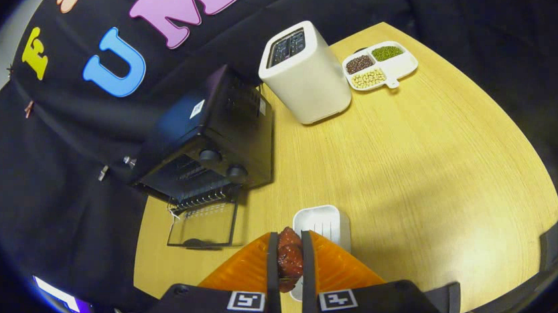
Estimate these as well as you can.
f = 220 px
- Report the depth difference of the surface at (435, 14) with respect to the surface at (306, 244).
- It's 0.359 metres farther away.
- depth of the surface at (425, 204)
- The camera is 0.236 metres from the surface at (425, 204).
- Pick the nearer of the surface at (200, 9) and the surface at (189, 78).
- The surface at (200, 9) is the nearer one.
